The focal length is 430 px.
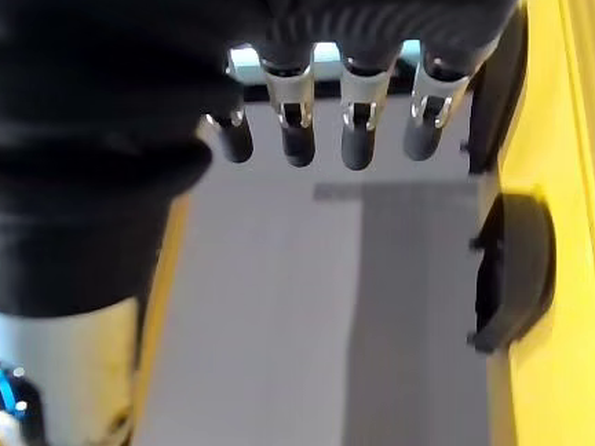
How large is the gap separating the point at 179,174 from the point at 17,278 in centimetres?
3.5

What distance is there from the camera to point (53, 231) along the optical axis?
0.07m

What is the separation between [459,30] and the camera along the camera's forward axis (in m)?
0.08

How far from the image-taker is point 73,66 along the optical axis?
0.05m

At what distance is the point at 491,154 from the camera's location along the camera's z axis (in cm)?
62.5

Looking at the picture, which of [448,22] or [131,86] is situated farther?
[448,22]

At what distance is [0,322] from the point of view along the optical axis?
0.09 meters

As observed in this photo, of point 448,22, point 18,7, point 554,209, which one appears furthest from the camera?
point 554,209

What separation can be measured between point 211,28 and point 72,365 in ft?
0.25

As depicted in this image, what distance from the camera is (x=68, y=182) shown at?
63 millimetres

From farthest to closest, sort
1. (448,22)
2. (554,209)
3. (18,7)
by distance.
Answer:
(554,209) → (448,22) → (18,7)

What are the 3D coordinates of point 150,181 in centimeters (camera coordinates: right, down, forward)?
(-2.2, -0.6, 6.8)

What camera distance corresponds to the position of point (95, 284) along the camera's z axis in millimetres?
82

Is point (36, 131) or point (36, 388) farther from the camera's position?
point (36, 388)

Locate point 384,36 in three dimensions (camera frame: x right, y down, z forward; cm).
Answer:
(1.6, -3.4, 8.2)

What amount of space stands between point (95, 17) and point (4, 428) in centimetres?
10.4

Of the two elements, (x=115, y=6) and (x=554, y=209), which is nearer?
(x=115, y=6)

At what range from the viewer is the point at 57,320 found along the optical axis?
86mm

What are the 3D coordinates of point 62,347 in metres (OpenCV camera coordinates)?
(-0.049, 0.026, 0.091)

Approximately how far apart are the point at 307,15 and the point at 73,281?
6.1cm

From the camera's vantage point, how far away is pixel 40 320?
0.280 feet

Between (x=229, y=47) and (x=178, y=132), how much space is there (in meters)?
0.01

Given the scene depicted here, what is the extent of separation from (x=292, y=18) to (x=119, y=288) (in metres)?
0.06
